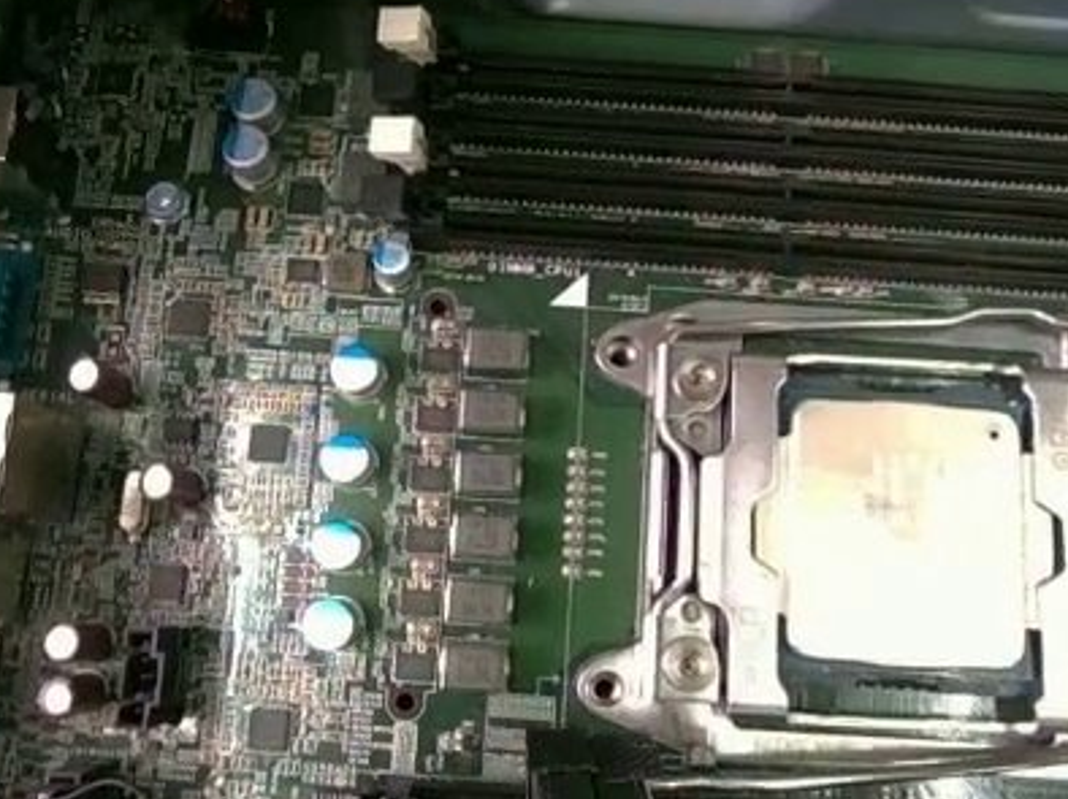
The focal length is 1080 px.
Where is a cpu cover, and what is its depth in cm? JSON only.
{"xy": [893, 342], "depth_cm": 18.4}
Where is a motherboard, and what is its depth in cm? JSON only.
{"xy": [285, 486], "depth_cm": 18.0}
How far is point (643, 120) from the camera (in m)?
0.191
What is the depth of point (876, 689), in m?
0.172
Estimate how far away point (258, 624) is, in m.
0.176
